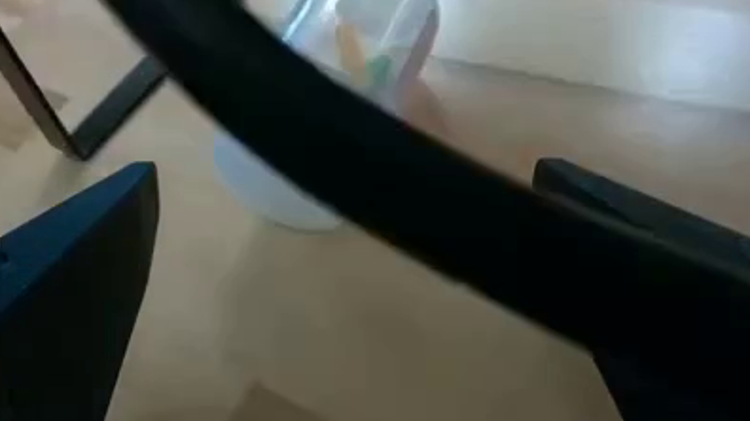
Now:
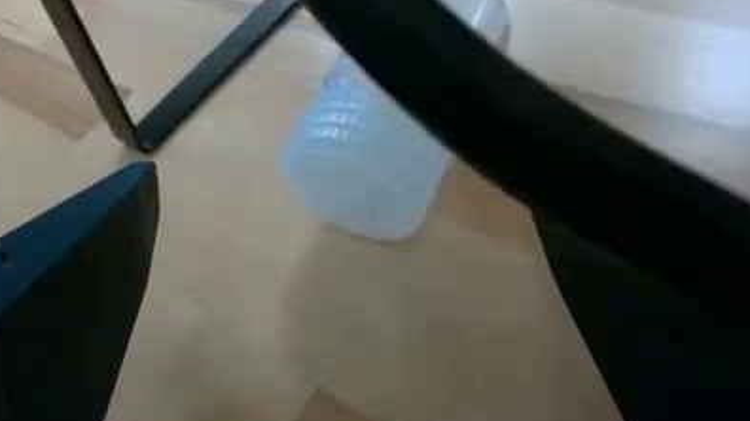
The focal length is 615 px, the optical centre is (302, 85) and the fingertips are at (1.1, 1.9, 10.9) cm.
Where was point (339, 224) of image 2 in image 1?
[277, 219]
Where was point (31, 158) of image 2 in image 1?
out of view
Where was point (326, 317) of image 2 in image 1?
[263, 313]
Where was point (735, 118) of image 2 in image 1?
[677, 92]
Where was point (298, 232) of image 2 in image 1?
[236, 228]
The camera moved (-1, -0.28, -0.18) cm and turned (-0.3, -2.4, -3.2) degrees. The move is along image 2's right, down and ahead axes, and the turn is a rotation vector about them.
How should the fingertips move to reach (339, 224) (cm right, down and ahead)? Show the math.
Same point in image 1: (277, 219)
Lens distortion: small
With the camera's turn undone = (277, 219) rotated by (0.3, 2.4, 3.2) degrees = (295, 215)
Disparity in x = 295 - 339 = -44 px
Pixels from centre = 295 - 302 = -7 px
Depth = (focal length * move right - pixels from centre * move ahead) / disparity = (615 * (-1) - (-7) * (-0.18)) / (-44) = (-615 - 1.26) / (-44) = -616.26 / (-44) = 14.0 cm
Right of the camera = (x - centre x) * depth / focal length = (339 - 302) * 14.0 / 615 = 0.8 cm
Down from the camera = (y - centre y) * depth / focal length = (224 - 85) * 14.0 / 615 = 3.2 cm
From the fingertips = (right, down, depth) - fingertips = (0.8, 3.2, 14.0) - (1.1, 1.9, 10.9) = (-0.3, 1.3, 3.1) cm
If I closed now, would that point be between the fingertips? no
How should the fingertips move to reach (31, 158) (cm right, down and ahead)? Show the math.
Same point in image 1: out of view, so can't triangulate
Depth ~ 17.6 cm
Right of the camera = (x - centre x) * depth / focal length = (31 - 302) * 17.6 / 615 = -7.8 cm
Down from the camera = (y - centre y) * depth / focal length = (158 - 85) * 17.6 / 615 = 2.1 cm
From the fingertips = (right, down, depth) - fingertips = (-7.8, 2.1, 17.6) - (1.1, 1.9, 10.9) = (-8.9, 0.2, 6.7) cm
If I closed now, would that point be between the fingertips? no
